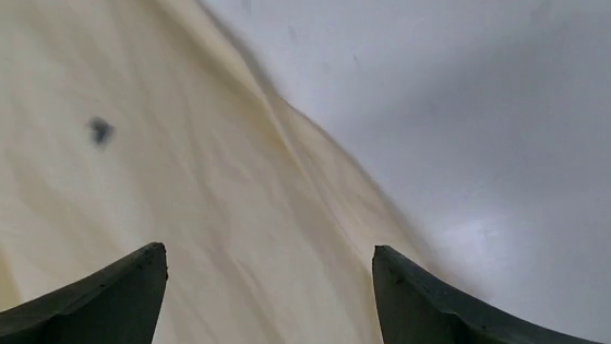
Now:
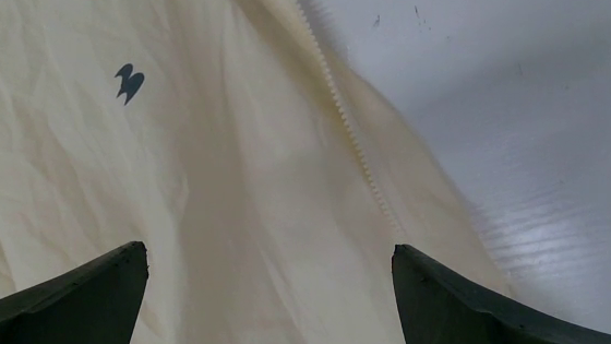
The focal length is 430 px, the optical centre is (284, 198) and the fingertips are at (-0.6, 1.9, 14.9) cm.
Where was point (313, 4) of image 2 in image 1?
[257, 58]
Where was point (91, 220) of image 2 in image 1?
[78, 244]
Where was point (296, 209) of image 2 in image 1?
[259, 222]
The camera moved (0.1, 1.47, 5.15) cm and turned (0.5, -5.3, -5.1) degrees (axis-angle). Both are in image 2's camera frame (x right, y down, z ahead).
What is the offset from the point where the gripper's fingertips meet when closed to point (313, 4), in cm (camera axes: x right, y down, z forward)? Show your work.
Same point in image 1: (257, 58)
Lens distortion: small
Corrected for the turn = (257, 58) rotated by (-0.5, 5.3, 5.1) degrees = (309, 62)
Parallax in y = 62 - 4 = 58 px
Pixels from centre = 62 - 198 = -136 px
Depth = (focal length · move down - pixels from centre · move ahead) / parallax = (430 · 1.47 - (-136) · 5.15) / 58 = (632.1 - (-700.4)) / 58 = 1332.5 / 58 = 23.0 cm
Right of the camera = (x - centre x) · depth / focal length = (313 - 284) · 23.0 / 430 = 1.6 cm
Down from the camera = (y - centre y) · depth / focal length = (4 - 198) · 23.0 / 430 = -10.4 cm
From the fingertips = (right, down, depth) - fingertips = (1.6, -10.4, 23.0) - (-0.6, 1.9, 14.9) = (2.2, -12.3, 8.1) cm
Between the fingers? no
